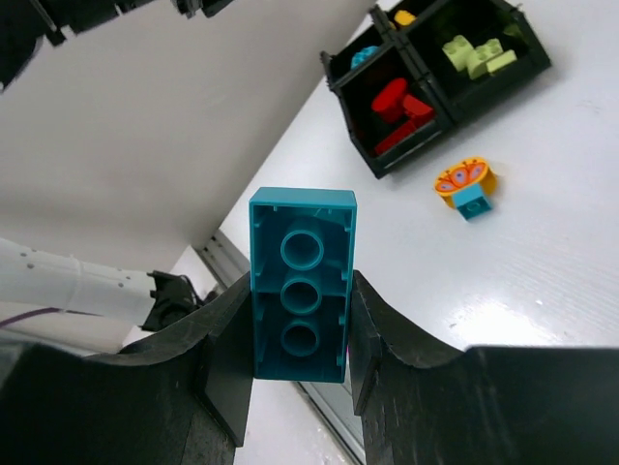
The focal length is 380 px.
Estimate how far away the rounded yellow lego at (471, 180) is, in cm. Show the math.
Physical span ≈ 5.9 cm
Edge pixels: (441, 196), (491, 170)
Apparent span = sqrt((491 - 441)^2 + (196 - 170)^2) = 56 px
Depth = focal length * physical span / apparent span = 380 * 5.9 / 56 = 40.0 cm
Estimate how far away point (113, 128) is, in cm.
70.2
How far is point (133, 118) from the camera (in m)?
0.71
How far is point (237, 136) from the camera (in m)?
0.83
